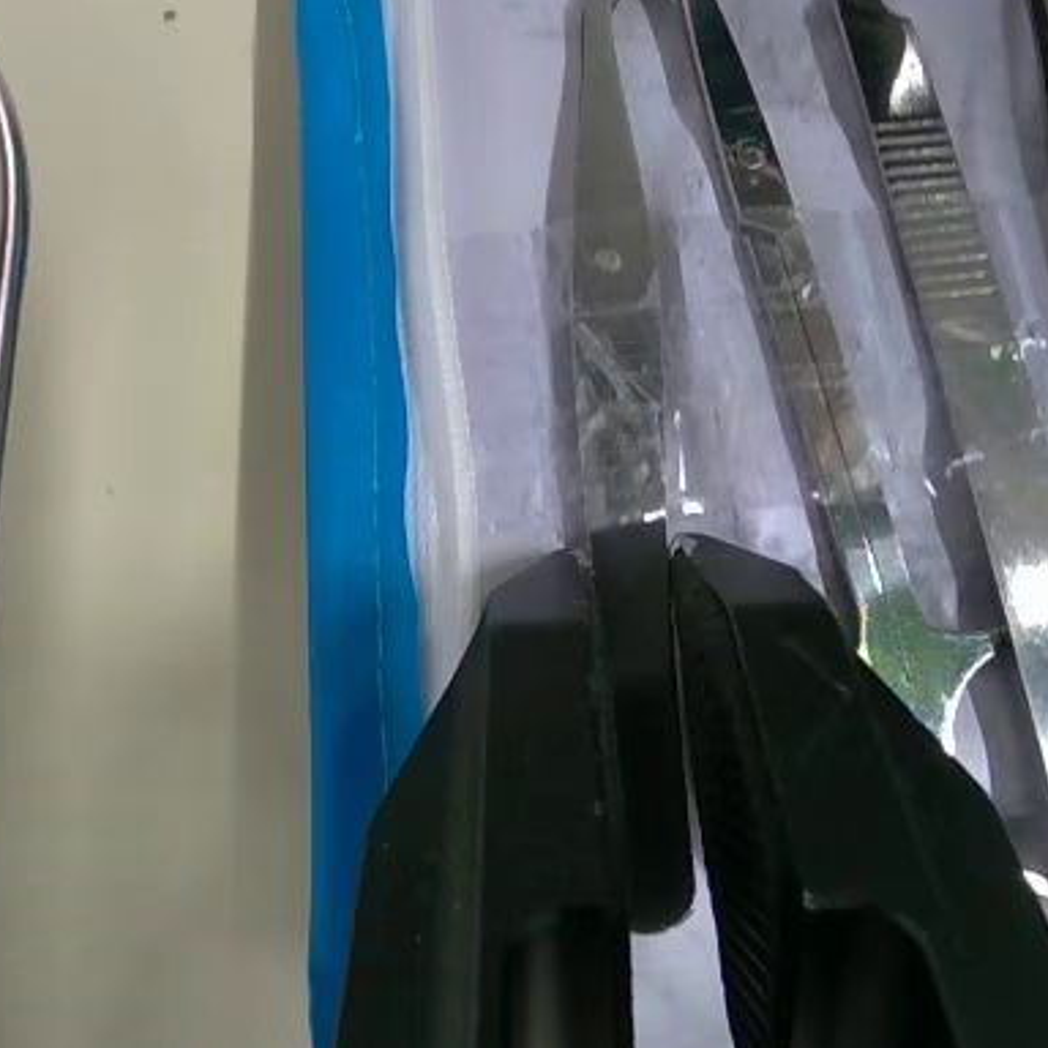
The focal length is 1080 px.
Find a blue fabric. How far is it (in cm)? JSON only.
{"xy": [356, 405], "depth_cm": 11.2}
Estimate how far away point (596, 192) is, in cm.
12.5
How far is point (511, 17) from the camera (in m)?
0.133
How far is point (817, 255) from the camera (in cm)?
12.4
